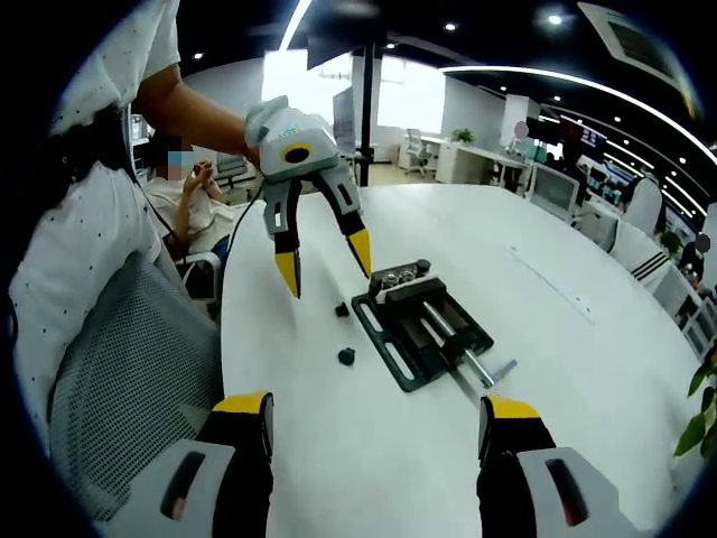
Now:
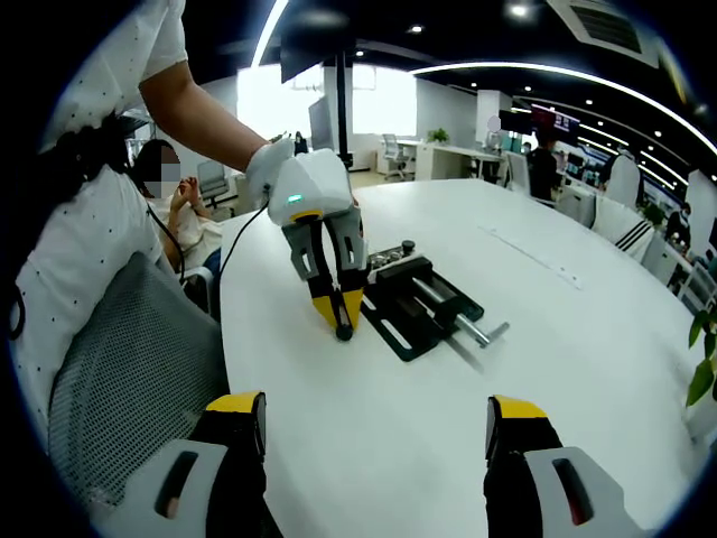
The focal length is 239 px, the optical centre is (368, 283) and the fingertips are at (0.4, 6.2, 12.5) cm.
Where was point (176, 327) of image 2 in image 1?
[173, 332]
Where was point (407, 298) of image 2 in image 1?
[414, 319]
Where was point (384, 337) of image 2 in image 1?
[387, 363]
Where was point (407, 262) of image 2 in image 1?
[420, 284]
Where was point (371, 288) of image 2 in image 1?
[378, 308]
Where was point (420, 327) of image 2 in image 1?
[425, 359]
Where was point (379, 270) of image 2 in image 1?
[389, 291]
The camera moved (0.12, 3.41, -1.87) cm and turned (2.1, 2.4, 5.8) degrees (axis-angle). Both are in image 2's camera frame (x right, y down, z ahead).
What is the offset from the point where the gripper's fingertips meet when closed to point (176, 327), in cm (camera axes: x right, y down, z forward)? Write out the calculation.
In image 1: (173, 332)
Lens distortion: too large to triangulate
Depth ~ 21.5 cm
Right of the camera ~ -23.2 cm
Down from the camera ~ 5.3 cm
Offset = (right, down, depth) - fingertips = (-23.2, 5.3, 21.5) - (0.4, 6.2, 12.5) = (-23.6, -0.9, 9.0) cm
Would the fingertips close on that exact spot? no
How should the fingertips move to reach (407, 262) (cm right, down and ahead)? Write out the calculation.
In image 1: (420, 284)
Lens distortion: small
With the camera's turn undone = (420, 284) rotated by (-2.1, -2.4, -5.8) degrees = (410, 288)
Shift in y = 288 - 262 = 26 px
Pixels from centre = 288 - 283 = 5 px
Depth = (focal length * move down - pixels from centre * move ahead) / shift = (239 * 3.41 - 5 * (-1.87)) / 26 = (814.99 - (-9.35)) / 26 = 824.34 / 26 = 31.7 cm
Right of the camera = (x - centre x) * depth / focal length = (407 - 368) * 31.7 / 239 = 5.2 cm
Down from the camera = (y - centre y) * depth / focal length = (262 - 283) * 31.7 / 239 = -2.8 cm
Offset = (right, down, depth) - fingertips = (5.2, -2.8, 31.7) - (0.4, 6.2, 12.5) = (4.8, -9.0, 19.2) cm
Would the fingertips close on that exact spot? no
